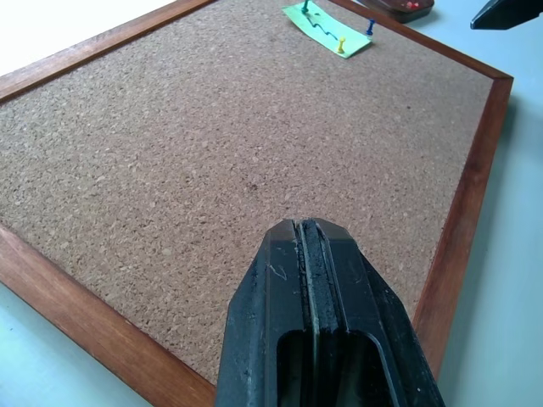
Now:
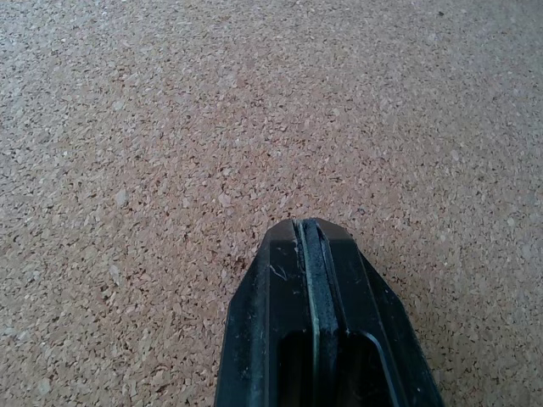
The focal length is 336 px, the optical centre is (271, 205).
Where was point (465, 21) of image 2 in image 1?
[422, 115]
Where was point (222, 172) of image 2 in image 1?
[257, 147]
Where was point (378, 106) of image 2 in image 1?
[352, 142]
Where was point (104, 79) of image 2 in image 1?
[210, 90]
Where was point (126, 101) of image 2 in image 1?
[218, 103]
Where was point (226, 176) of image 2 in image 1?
[259, 150]
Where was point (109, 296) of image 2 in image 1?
[188, 180]
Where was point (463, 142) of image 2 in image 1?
[394, 171]
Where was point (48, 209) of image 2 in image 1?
[169, 138]
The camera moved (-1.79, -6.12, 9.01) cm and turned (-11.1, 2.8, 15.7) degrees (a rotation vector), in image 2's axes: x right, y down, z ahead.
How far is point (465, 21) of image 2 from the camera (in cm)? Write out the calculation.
Match in image 1: (422, 115)
Lens distortion: small
With the camera's turn undone = (422, 115) rotated by (11.1, -2.8, -15.7) degrees = (374, 5)
Disparity in x = 374 - 465 = -91 px
Pixels from centre = 374 - 271 = 103 px
Depth = (focal length · move right - pixels from centre · move ahead) / disparity = (336 · (-1.79) - 103 · 9.01) / (-91) = (-601.44 - 928.03) / (-91) = -1529.47 / (-91) = 16.8 cm
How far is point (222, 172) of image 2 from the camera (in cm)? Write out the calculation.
Match in image 1: (257, 147)
Lens distortion: small
With the camera's turn undone = (257, 147) rotated by (11.1, -2.8, -15.7) degrees = (214, 86)
Disparity in y = 86 - 172 = -86 px
Pixels from centre = 86 - 205 = -119 px
Depth = (focal length · move down - pixels from centre · move ahead) / disparity = (336 · (-6.12) - (-119) · 9.01) / (-86) = (-2056.32 - (-1072.19)) / (-86) = -984.13 / (-86) = 11.4 cm
